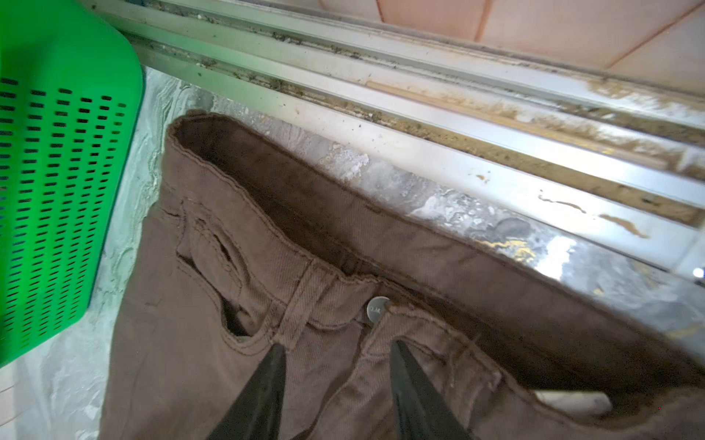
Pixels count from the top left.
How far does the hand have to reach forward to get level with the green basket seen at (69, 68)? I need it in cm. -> 11.9 cm from the fingertips.
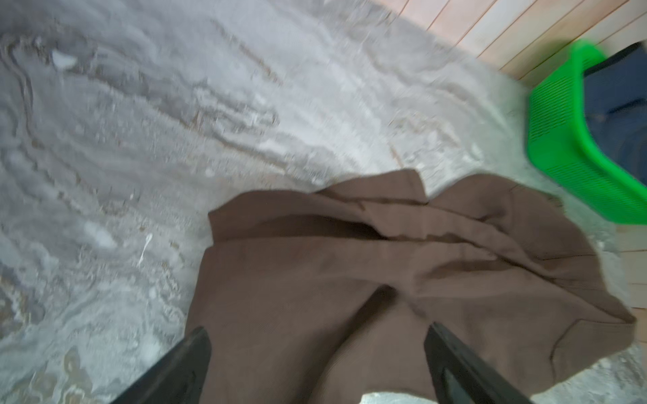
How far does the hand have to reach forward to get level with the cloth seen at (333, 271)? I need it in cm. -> 11.1 cm from the fingertips.
